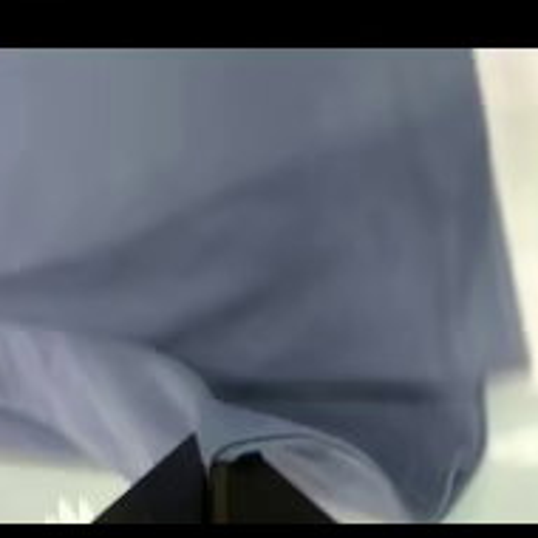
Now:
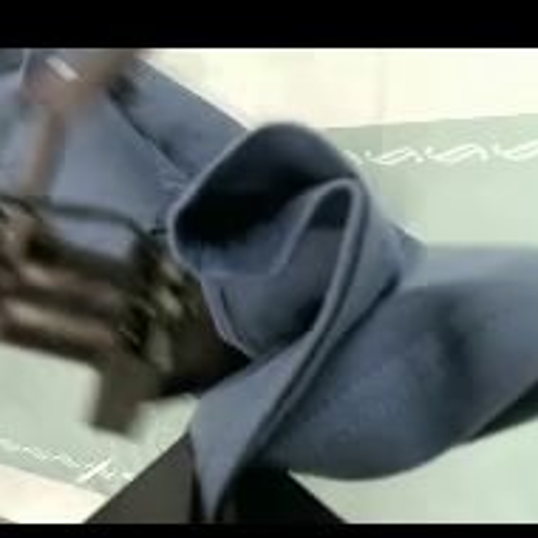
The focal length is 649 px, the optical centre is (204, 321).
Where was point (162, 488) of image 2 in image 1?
on the gripper
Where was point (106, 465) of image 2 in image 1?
out of view
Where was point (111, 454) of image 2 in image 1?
out of view
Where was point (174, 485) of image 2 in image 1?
on the gripper
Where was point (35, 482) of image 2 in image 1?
out of view
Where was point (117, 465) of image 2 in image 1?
out of view
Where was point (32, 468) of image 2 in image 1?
out of view
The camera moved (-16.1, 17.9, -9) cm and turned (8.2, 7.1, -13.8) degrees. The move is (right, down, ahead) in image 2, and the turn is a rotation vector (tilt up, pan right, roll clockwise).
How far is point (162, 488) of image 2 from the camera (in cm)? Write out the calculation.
Match in image 1: it moves with the camera, so can't triangulate
Depth ~ 14.8 cm
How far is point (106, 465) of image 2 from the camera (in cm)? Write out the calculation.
Match in image 1: out of view, so can't triangulate
Depth ~ 51.5 cm
